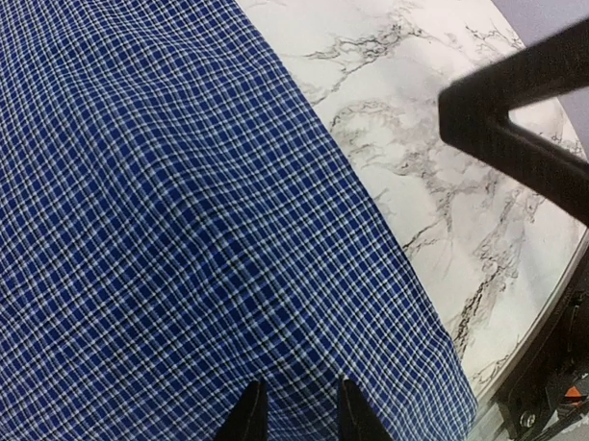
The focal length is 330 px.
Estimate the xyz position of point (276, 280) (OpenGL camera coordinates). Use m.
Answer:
(-0.007, -0.022, -0.117)

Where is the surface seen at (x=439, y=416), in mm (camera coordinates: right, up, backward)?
(74, -101, -134)

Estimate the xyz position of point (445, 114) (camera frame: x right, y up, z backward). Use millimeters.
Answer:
(40, 28, -77)

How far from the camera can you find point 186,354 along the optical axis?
0.374 ft

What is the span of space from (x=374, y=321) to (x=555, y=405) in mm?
183

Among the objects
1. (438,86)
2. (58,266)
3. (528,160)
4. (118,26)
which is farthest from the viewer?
(438,86)

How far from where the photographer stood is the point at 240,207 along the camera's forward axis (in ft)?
0.40

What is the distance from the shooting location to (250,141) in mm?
139

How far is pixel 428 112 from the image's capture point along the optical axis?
0.570 ft

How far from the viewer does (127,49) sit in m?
0.13

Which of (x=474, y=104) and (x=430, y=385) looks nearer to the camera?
(x=474, y=104)

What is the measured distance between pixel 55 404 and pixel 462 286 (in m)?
0.20

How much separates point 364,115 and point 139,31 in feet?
0.41

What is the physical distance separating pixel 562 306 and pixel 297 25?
0.26 meters

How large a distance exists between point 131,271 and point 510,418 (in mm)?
234

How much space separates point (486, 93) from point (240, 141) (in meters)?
0.10

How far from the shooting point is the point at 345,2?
6.92 inches

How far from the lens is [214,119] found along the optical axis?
0.14 meters

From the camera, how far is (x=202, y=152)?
0.13m

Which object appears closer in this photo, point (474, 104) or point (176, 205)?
point (474, 104)

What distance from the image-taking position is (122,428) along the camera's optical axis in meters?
0.10

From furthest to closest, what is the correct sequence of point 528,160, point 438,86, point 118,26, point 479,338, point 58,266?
point 438,86 > point 479,338 > point 118,26 > point 58,266 > point 528,160

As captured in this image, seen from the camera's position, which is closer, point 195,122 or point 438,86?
point 195,122
